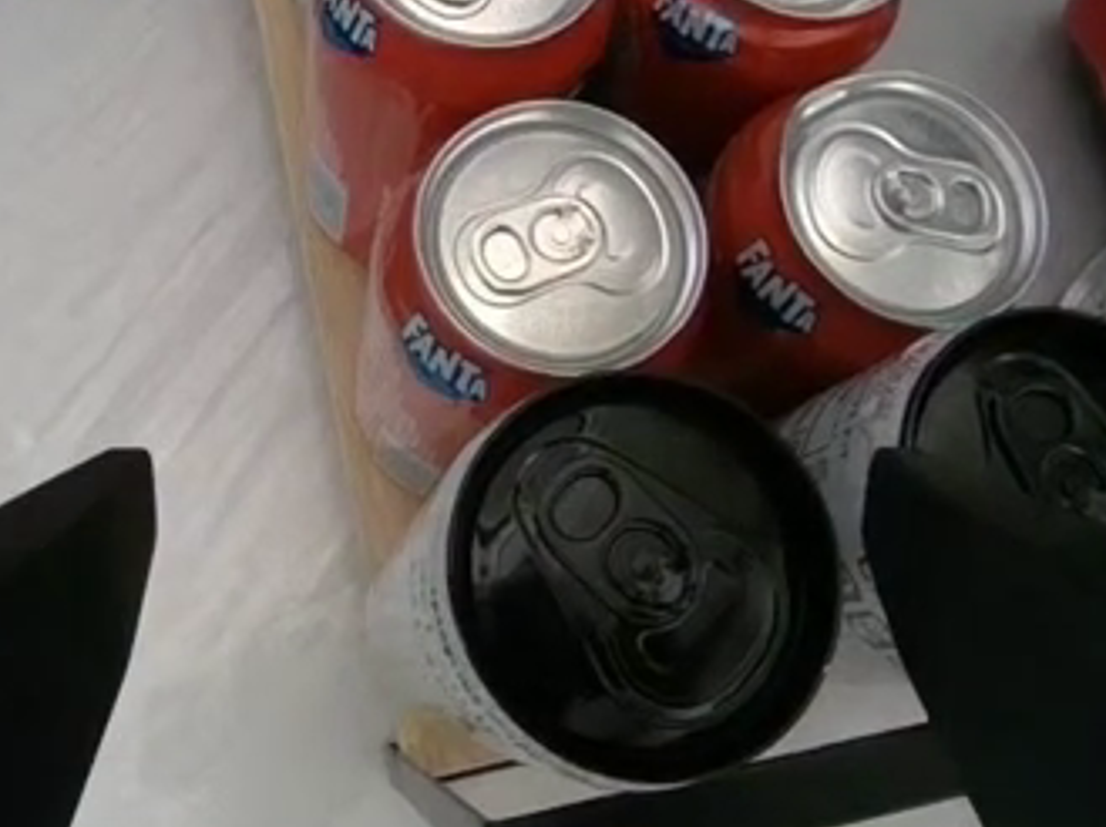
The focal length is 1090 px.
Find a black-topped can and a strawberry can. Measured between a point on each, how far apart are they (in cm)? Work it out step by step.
Black-topped can: pixel (603, 600), depth ≈ 14.6 cm
Strawberry can: pixel (536, 273), depth ≈ 19.4 cm
Gap across the image ≈ 4.5 cm
Depth gap = 19.4 - 14.6 = 4.8 cm
Straight-line distance = sqrt(gap across the image^2 + depth gap^2) = sqrt(4.5^2 + 4.8^2) = 6.6 cm
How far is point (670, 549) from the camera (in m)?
0.148
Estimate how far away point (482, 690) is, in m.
0.140
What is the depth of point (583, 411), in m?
0.154
